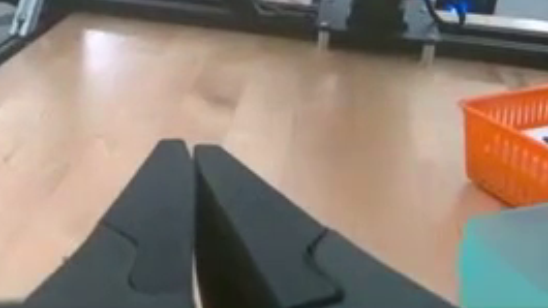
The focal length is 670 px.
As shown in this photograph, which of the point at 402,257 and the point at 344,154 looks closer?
the point at 402,257

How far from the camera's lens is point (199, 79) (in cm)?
62.7

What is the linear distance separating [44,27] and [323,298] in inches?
27.68

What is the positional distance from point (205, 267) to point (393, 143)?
474 millimetres

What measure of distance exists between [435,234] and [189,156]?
0.367 meters

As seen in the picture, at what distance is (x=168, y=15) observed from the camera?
76.4cm

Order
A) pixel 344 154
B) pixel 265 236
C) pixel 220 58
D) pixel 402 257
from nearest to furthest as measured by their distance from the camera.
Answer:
pixel 265 236 < pixel 402 257 < pixel 344 154 < pixel 220 58

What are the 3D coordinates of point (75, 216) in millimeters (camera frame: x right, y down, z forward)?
(-122, 39, 407)

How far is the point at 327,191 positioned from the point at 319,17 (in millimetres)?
323

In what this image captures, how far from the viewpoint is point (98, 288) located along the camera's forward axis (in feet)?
0.205

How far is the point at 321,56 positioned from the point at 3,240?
0.424 meters

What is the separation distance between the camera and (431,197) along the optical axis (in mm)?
488

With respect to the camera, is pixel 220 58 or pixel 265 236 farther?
pixel 220 58

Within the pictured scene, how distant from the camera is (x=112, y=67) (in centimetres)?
62.9

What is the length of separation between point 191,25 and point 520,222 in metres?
0.491

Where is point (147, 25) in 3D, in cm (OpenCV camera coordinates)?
(-14.3, -14.5, 74.9)

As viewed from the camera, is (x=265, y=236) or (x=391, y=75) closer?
(x=265, y=236)

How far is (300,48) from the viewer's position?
0.734 metres

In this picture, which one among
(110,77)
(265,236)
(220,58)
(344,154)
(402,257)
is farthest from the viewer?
(220,58)

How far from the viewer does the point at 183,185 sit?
3.54 inches

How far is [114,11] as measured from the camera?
0.772 m

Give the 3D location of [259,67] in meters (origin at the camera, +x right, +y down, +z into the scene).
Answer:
(-0.016, -0.086, 0.671)

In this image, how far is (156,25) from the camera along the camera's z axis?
75.1cm
